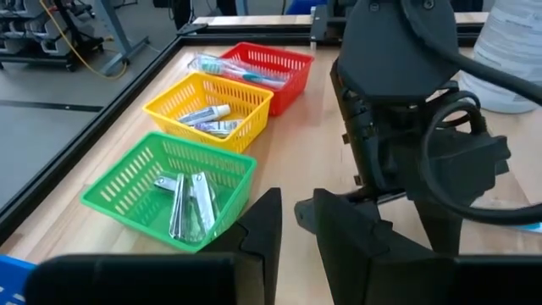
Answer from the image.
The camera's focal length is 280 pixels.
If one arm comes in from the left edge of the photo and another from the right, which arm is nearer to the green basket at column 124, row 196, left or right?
Left
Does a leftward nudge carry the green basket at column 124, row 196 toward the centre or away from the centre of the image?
Away from the centre
